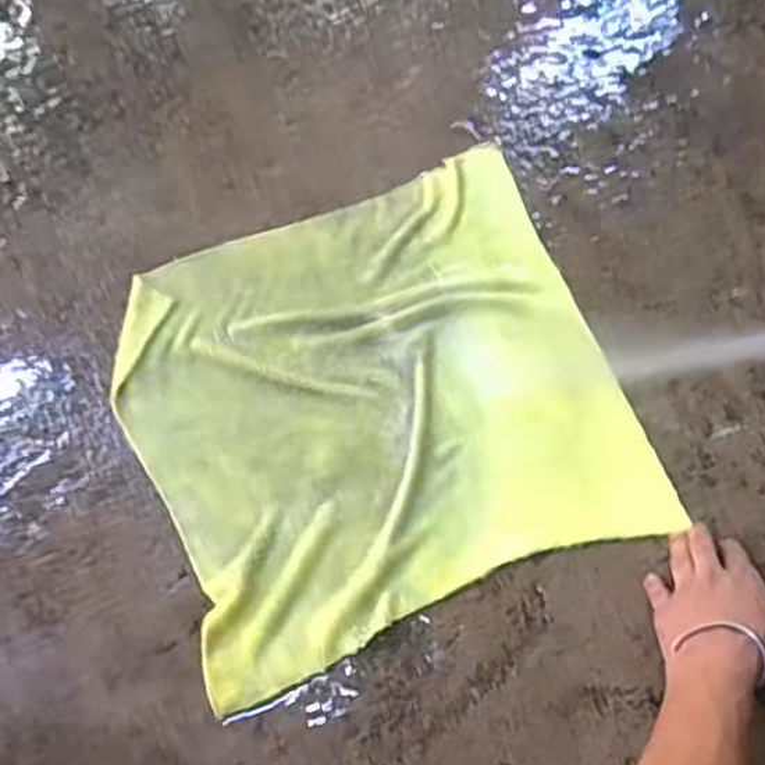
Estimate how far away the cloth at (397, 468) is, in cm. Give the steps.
Opposite edges: (163, 502), (587, 323)
Real size: about 38.5 cm
Size in the image = sqrt((587 - 163)^2 + (502 - 323)^2) = 460 px
Focal length: about 800 px
Depth = focal length * real size / size in the image = 800 * 38.5 / 460 = 67.0 cm
